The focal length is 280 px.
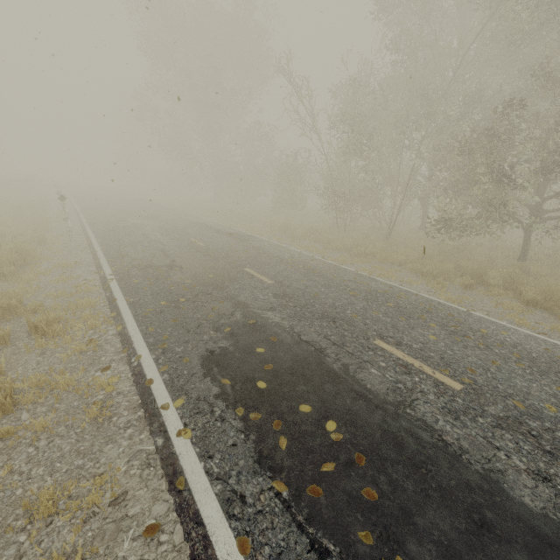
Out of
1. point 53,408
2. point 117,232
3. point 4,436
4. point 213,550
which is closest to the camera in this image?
point 213,550

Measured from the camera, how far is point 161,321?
18.5 feet

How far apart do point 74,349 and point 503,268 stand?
14554mm

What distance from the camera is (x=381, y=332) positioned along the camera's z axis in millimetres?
5586

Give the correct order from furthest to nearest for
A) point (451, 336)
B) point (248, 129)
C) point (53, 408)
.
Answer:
point (248, 129) > point (451, 336) > point (53, 408)

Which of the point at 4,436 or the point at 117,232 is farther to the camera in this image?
the point at 117,232

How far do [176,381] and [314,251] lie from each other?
9525mm

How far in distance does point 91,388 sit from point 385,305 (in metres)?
6.12

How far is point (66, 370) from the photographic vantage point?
439 cm

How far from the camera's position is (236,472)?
2855mm

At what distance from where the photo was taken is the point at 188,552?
232cm

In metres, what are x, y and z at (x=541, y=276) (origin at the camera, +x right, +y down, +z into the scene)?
(9.95, -0.12, 10.67)

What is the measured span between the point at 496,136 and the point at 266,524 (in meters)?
12.6

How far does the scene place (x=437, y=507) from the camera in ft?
8.49

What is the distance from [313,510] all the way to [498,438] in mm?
2417

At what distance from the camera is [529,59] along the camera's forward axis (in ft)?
40.9

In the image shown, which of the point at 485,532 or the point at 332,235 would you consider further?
the point at 332,235

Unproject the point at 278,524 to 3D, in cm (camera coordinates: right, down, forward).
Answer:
(-1, 213, 244)

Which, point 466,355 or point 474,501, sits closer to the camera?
point 474,501

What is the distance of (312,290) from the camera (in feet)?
24.6

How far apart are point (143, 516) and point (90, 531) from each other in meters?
0.44

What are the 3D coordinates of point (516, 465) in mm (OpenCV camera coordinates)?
(2534, 1991, 2998)

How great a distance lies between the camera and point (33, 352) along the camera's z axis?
15.7ft
